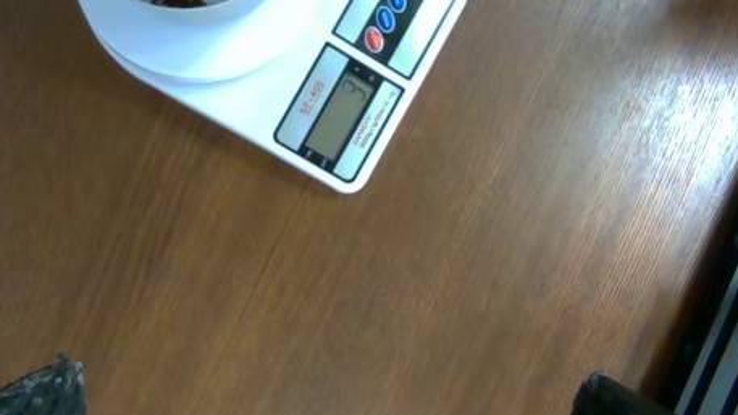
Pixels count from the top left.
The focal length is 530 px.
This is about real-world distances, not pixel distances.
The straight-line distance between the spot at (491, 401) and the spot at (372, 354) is 81 millimeters.
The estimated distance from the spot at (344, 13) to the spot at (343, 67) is 32 millimeters.
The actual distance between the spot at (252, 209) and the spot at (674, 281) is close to 273 millimeters.
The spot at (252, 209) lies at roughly 327 millimeters from the camera.
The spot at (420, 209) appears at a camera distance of 335 millimeters.
